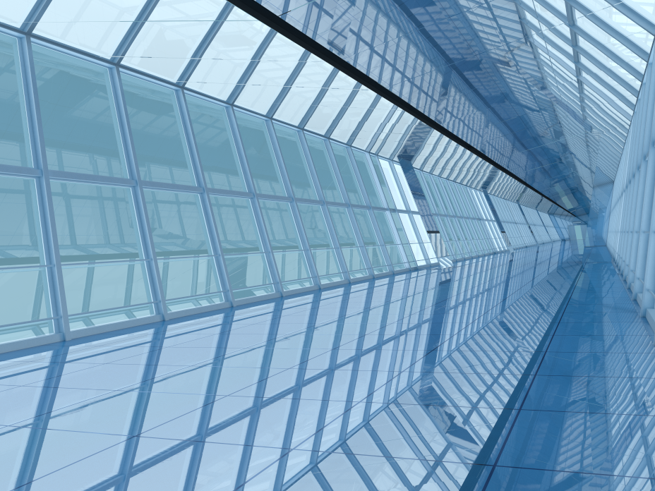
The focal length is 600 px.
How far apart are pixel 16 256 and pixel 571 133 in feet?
148

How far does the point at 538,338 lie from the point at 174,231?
39422 millimetres

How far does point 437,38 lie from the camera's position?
8294 millimetres

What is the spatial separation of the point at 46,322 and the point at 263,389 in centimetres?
4896

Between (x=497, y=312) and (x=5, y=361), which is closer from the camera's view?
(x=5, y=361)

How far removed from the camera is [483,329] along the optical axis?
23.8 feet

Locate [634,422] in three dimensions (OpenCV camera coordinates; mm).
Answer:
(1627, 888, 3593)

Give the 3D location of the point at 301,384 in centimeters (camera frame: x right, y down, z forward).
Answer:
(-20, 99, 499)

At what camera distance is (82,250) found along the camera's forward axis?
4795 centimetres

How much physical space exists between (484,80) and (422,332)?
5723mm

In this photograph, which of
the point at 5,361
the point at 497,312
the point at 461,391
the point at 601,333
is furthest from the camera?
the point at 497,312

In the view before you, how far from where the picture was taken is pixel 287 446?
11.6ft

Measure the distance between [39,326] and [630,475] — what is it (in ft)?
171

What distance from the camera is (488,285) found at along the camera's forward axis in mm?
13796

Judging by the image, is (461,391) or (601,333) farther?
(601,333)

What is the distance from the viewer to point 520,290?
12.1 meters

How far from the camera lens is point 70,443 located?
3.84m

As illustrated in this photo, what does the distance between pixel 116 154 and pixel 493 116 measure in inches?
1548

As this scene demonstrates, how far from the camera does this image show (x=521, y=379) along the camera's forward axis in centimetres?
472

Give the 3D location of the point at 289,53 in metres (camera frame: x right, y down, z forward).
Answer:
(-0.55, -2.64, 8.13)

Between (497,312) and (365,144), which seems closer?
(497,312)

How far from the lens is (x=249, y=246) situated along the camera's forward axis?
1552 inches

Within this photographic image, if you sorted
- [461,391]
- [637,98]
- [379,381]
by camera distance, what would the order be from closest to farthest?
[461,391], [379,381], [637,98]
